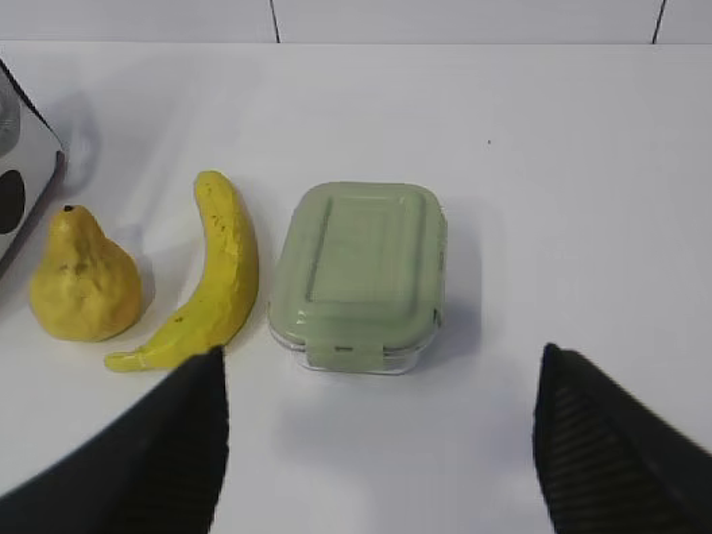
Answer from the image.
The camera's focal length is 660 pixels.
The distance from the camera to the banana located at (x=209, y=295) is 44.0 cm.
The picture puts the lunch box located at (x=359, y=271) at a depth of 41.1 cm.
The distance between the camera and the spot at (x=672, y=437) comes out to 8.7 cm.
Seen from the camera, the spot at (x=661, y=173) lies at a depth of 53.3 cm.
